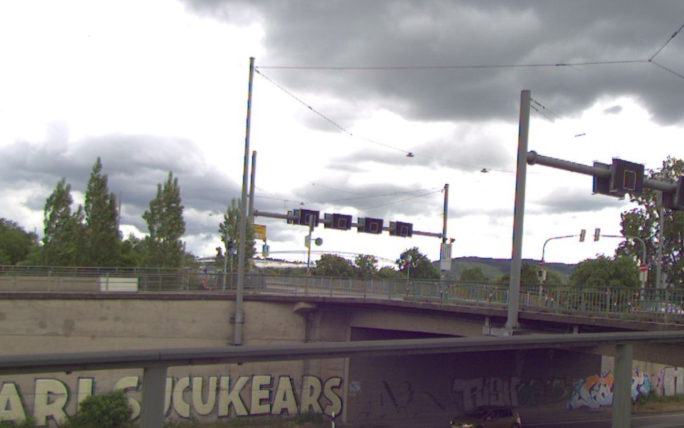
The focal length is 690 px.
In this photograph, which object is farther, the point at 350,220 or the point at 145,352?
the point at 350,220

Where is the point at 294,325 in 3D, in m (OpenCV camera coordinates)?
(-2.54, 5.81, 36.76)

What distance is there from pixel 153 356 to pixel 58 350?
429 cm

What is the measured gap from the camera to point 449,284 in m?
28.6

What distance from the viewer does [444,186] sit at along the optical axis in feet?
212

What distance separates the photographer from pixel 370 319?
35.9m

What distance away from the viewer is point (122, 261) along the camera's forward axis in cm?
5012

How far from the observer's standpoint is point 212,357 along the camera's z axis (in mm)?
34457

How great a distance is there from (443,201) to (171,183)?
91.7ft

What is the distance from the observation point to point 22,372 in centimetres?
3025

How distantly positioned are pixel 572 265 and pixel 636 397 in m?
25.4

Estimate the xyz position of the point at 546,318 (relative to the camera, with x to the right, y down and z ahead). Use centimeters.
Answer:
(754, 369, 2485)

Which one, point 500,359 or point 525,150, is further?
point 500,359

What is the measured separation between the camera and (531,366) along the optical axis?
45.2 metres

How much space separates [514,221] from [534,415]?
2108 cm

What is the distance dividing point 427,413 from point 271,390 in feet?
32.3

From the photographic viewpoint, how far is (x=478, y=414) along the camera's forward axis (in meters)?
36.0

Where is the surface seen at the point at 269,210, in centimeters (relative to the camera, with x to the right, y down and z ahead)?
(-570, -23, 5503)

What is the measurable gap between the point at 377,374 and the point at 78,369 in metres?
16.1

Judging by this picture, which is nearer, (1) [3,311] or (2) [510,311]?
(2) [510,311]

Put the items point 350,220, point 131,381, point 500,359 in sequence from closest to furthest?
point 131,381, point 500,359, point 350,220

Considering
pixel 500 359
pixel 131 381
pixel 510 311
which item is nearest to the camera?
pixel 510 311

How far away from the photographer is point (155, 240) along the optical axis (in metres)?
44.4
